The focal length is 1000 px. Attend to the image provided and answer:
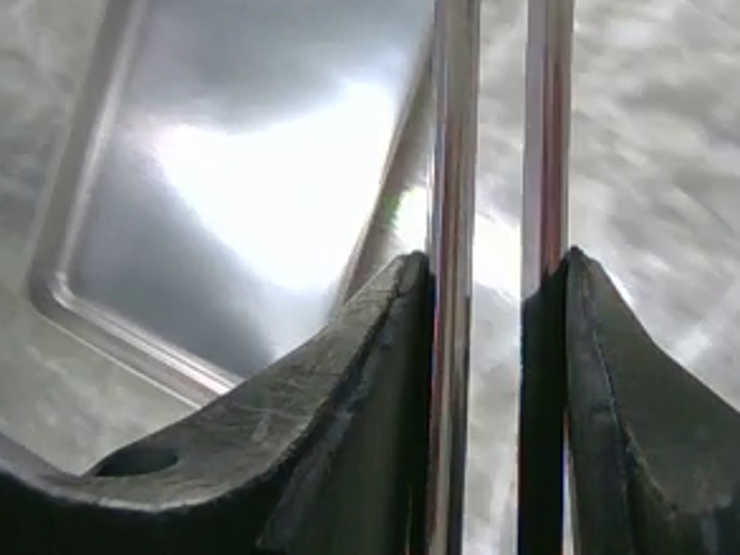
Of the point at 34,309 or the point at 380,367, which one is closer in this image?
the point at 380,367

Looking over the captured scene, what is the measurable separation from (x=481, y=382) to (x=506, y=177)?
0.066 metres

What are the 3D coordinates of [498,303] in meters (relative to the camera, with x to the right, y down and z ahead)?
(0.041, 0.008, 0.316)

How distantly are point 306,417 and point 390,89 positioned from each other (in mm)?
243

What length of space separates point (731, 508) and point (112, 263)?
1.178 feet

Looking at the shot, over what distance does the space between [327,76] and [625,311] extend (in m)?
0.231

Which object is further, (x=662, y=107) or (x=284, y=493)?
(x=662, y=107)

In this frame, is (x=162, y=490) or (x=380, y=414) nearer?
(x=162, y=490)

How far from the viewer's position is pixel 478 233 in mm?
315

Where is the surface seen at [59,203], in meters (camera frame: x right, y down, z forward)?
(-0.114, -0.029, 0.390)

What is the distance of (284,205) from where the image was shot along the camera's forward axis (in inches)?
13.63

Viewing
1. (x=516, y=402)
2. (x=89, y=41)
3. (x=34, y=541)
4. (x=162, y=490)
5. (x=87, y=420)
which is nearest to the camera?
(x=34, y=541)

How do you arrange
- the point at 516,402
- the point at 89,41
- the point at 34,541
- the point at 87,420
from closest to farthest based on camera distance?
the point at 34,541 < the point at 516,402 < the point at 89,41 < the point at 87,420

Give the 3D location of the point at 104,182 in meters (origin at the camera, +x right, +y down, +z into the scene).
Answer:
(-0.095, -0.036, 0.380)

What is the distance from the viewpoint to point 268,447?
0.083 m

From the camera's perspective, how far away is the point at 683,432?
82 millimetres

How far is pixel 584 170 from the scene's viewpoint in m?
0.296

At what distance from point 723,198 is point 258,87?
0.527ft

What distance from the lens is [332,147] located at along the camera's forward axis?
33.4cm

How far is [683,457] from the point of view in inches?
2.96

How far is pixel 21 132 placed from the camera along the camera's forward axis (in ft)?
1.294

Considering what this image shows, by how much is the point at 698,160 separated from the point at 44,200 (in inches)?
9.62

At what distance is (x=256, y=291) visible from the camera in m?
0.356
